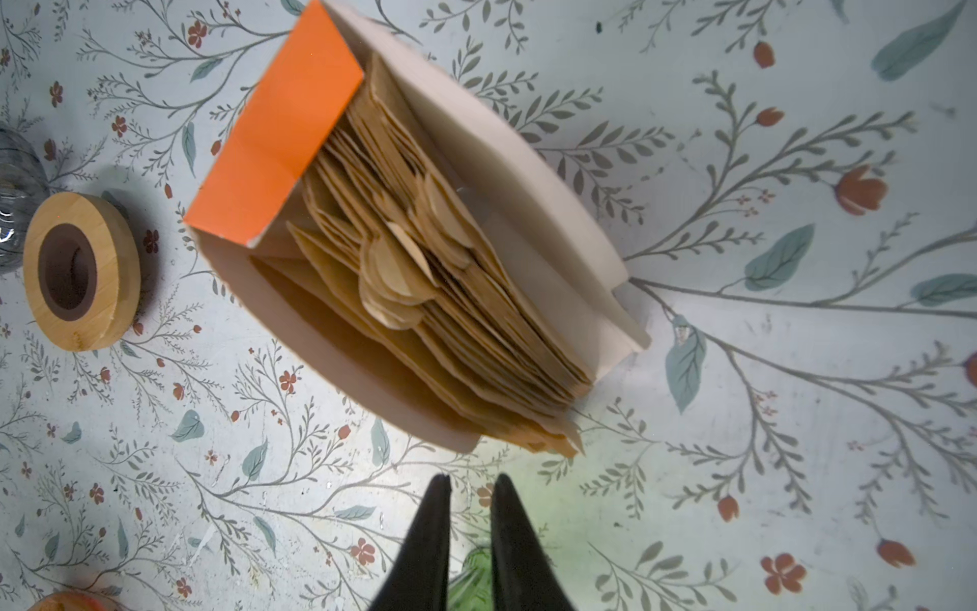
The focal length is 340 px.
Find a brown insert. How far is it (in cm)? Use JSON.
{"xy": [66, 259], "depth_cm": 23.8}
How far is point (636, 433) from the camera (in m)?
0.160
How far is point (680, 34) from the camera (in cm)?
14.6
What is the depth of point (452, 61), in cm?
17.5
